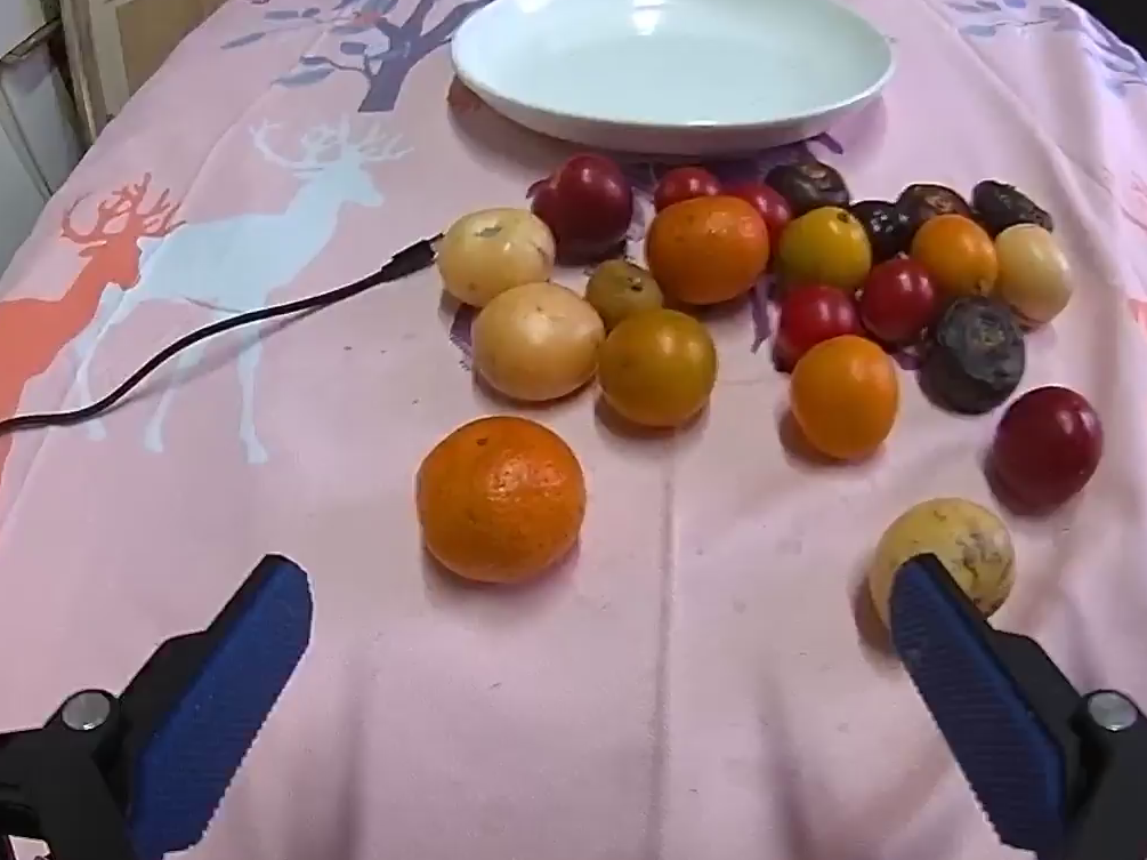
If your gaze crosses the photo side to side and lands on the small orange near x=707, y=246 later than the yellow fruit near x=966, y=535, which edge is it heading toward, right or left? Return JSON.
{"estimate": "left"}
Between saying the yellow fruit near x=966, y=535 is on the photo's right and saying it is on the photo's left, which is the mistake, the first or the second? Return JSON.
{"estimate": "the second"}
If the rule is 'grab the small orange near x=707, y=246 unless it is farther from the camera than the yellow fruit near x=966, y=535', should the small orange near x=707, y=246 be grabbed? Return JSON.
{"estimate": "no"}
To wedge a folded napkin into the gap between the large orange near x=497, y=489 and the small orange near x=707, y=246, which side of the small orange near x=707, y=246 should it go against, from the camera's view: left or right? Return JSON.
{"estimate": "left"}
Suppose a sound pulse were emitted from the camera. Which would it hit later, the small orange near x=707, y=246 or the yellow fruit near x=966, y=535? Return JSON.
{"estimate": "the small orange"}
